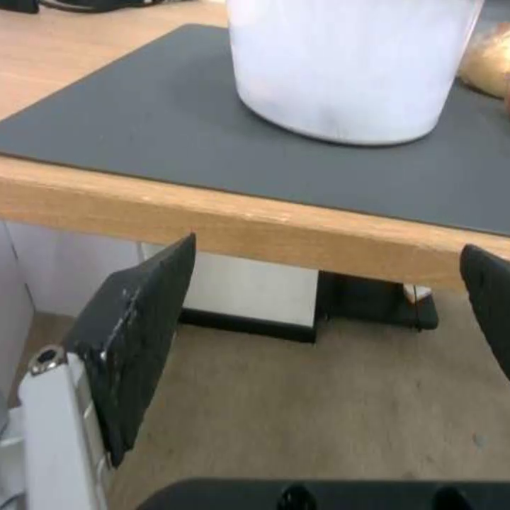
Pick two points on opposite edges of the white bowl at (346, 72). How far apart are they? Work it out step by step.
True size ~ 17.5 cm
Opposite edges: (234, 72), (455, 72)
Size in the image = 455 - 234 = 221 px
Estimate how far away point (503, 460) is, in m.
0.937
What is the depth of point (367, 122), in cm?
25.6
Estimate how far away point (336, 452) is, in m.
0.916
